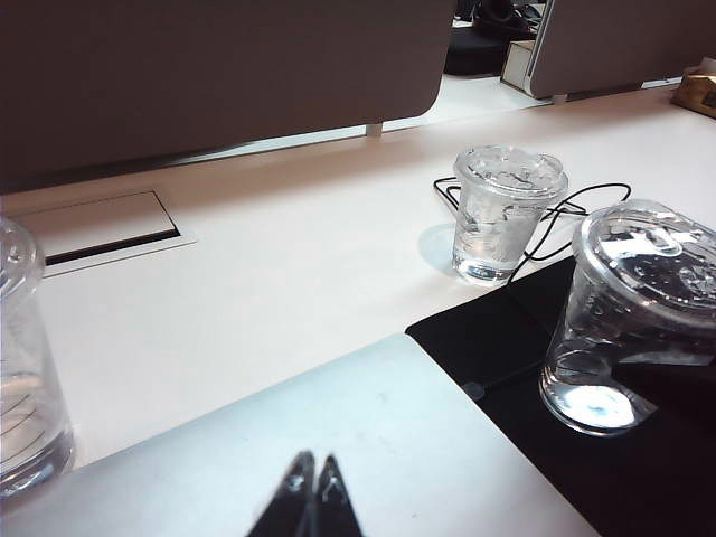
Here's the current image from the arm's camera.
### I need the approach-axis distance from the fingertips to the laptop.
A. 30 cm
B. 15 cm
B

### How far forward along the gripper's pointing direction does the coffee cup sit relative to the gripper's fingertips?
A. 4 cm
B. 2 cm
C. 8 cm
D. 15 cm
D

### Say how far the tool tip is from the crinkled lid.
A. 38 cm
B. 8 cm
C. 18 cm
A

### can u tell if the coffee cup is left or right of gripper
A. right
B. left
A

